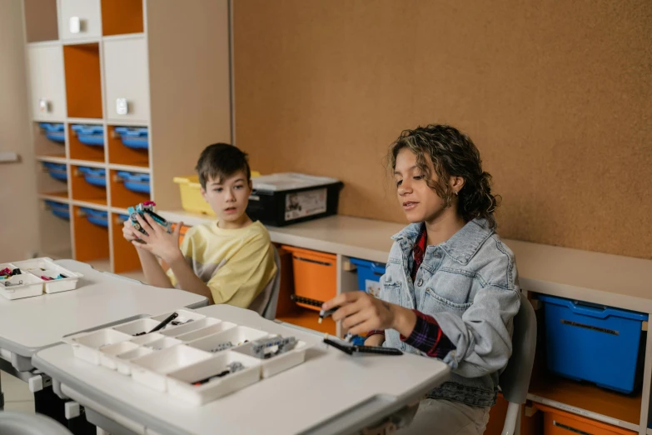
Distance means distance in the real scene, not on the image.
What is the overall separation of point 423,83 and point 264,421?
1.90 metres

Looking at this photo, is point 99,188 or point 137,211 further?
point 99,188

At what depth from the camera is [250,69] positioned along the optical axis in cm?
316

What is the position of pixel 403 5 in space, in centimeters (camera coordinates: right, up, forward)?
(32, 87, 257)

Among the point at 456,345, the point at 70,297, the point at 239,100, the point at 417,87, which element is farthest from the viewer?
the point at 239,100

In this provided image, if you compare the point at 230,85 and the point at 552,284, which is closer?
the point at 552,284

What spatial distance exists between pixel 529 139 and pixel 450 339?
4.20ft

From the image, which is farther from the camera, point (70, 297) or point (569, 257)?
point (569, 257)

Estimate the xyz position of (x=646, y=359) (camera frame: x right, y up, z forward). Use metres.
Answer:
(0.84, -0.37, 1.64)

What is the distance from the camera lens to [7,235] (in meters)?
3.44

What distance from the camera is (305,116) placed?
2986mm

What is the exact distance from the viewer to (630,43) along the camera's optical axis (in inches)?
80.2

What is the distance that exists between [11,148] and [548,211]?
280 centimetres

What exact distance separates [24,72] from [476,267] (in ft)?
9.88

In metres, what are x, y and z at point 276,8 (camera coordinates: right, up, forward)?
(-0.24, 1.00, 3.00)

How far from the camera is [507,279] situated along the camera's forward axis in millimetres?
1371

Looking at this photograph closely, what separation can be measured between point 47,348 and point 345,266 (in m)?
1.24

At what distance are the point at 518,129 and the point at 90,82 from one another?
7.50 ft

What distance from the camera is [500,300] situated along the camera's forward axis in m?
1.33

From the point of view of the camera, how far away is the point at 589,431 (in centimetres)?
179

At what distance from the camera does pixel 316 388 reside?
104 cm

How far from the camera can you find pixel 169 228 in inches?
72.7

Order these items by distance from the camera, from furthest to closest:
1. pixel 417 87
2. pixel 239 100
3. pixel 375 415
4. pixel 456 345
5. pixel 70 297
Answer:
pixel 239 100, pixel 417 87, pixel 70 297, pixel 456 345, pixel 375 415
